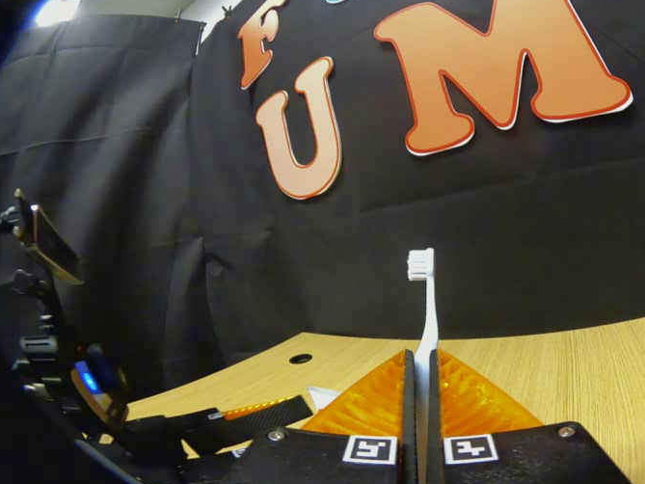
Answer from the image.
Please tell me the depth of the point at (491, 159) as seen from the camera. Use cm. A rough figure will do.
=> 38 cm
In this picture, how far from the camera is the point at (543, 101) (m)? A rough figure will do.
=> 0.29 m
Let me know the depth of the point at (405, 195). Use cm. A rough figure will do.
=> 50 cm
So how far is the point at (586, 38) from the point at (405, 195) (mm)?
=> 409 mm
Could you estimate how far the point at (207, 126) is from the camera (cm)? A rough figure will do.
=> 86 cm
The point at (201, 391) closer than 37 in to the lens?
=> Yes
